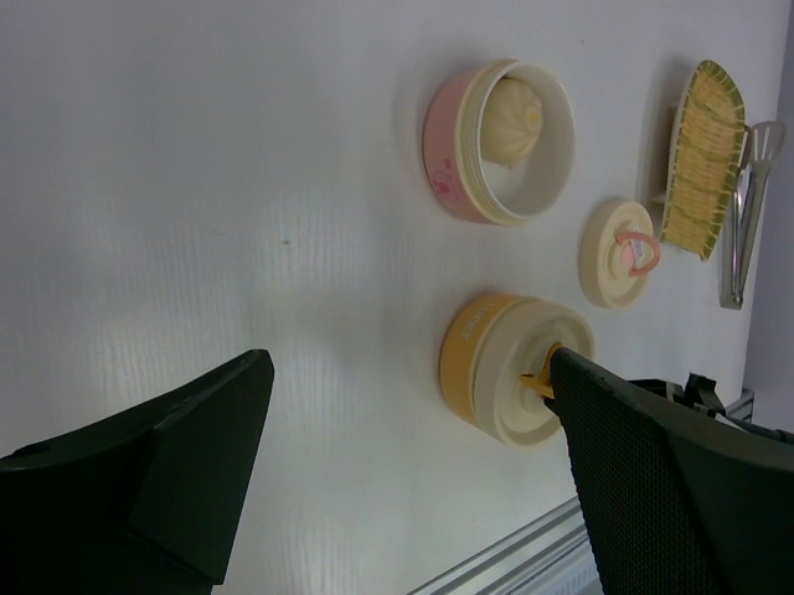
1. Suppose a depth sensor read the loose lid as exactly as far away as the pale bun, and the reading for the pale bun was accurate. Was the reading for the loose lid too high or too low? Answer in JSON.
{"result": "too low"}
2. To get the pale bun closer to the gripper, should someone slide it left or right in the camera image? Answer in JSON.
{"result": "left"}
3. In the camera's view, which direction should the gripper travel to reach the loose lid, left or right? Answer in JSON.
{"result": "right"}
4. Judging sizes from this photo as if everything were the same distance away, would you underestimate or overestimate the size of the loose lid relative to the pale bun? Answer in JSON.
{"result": "underestimate"}
